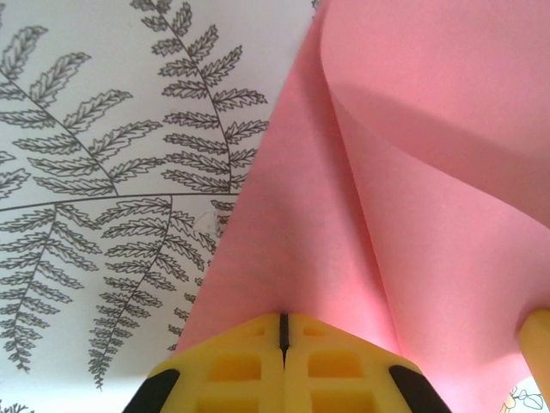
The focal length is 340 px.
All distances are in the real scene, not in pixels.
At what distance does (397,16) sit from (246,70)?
0.116 ft

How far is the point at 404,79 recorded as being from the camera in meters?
0.077

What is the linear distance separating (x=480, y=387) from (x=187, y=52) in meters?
0.118

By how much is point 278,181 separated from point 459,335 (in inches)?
2.48

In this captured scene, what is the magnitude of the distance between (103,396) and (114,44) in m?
0.088

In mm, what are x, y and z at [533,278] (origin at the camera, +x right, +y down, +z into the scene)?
(61, 17, 79)

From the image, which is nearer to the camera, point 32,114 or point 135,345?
point 32,114

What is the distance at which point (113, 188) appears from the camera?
0.241ft

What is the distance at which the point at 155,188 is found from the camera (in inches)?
2.96

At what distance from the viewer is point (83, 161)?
70mm

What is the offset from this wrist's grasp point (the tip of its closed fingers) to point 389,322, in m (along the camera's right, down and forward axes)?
(0.031, -0.001, 0.004)

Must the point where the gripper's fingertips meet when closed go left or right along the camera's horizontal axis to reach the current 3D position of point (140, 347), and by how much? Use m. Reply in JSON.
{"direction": "left", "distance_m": 0.038}

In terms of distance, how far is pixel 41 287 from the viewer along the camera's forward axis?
0.254 feet

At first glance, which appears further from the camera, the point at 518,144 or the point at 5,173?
the point at 518,144

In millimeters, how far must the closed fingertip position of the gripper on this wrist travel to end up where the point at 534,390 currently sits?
106

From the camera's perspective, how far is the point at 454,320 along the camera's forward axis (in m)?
0.087

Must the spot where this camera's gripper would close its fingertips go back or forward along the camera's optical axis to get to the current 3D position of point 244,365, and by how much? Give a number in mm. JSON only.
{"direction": "back", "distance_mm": 23}

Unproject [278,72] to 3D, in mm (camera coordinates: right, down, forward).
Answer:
(0, -29, 72)

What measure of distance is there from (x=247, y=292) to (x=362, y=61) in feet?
0.204

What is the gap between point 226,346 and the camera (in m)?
0.072

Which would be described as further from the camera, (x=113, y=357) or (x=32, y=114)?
(x=113, y=357)

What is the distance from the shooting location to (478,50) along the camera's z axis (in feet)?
0.257

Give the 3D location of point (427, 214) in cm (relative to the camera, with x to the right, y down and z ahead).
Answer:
(3.7, 0.2, 8.2)

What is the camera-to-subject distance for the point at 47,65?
0.064 m

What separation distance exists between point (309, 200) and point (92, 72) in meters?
0.054
